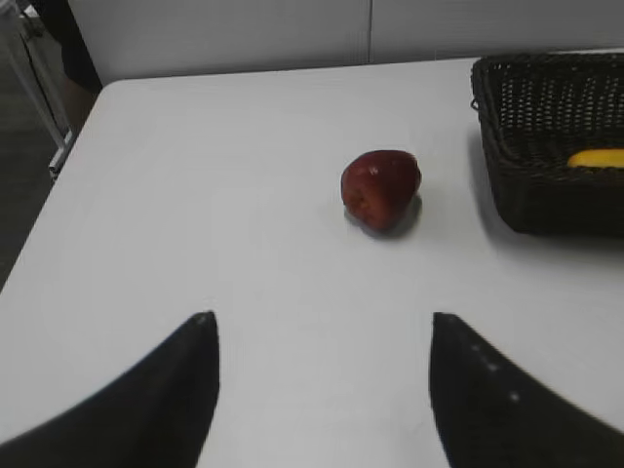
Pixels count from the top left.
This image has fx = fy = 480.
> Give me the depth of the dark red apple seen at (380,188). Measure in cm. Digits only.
42.6
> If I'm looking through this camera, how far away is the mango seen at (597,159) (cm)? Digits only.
46.0
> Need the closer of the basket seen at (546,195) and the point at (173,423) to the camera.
point at (173,423)
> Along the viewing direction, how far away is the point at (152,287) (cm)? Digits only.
44.4
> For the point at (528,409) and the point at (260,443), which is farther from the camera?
point at (260,443)
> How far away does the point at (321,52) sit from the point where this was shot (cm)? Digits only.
71.4
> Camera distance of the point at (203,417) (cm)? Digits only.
10.6
